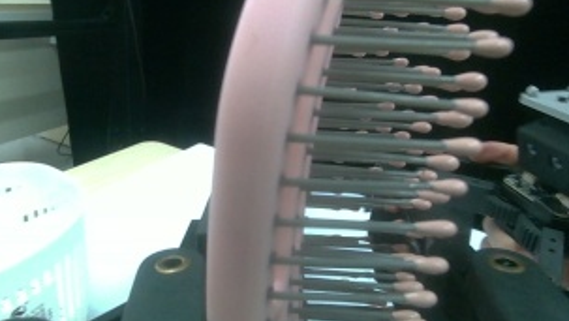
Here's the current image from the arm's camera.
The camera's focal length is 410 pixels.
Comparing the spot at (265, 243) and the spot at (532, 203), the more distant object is the spot at (532, 203).
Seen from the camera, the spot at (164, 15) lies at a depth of 1456 mm.
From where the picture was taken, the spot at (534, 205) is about 229 mm away.
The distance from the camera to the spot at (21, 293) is 210 mm.
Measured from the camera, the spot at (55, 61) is 1592 mm away.
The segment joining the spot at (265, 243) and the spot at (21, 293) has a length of 213 mm.
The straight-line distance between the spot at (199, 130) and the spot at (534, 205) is 1403 mm.
